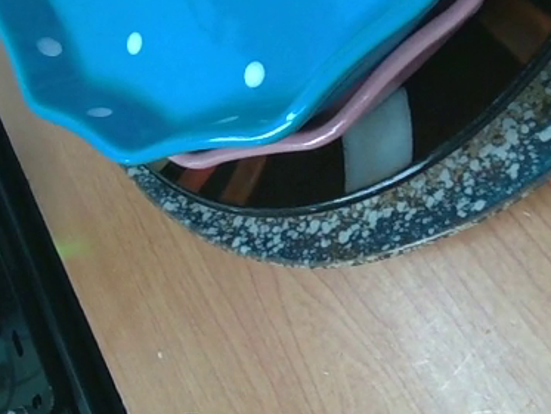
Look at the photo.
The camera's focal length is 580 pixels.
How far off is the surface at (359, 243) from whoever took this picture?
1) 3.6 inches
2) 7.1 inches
2) 7.1 inches
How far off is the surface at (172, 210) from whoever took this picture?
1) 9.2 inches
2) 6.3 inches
1) 9.2 inches
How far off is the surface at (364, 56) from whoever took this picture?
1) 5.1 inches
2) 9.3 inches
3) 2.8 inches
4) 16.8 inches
1) 5.1 inches
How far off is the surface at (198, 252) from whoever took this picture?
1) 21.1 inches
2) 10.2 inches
2) 10.2 inches
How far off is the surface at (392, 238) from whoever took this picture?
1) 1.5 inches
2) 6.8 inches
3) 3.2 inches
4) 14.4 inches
2) 6.8 inches
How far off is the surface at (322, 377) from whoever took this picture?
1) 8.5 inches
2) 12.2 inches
1) 8.5 inches
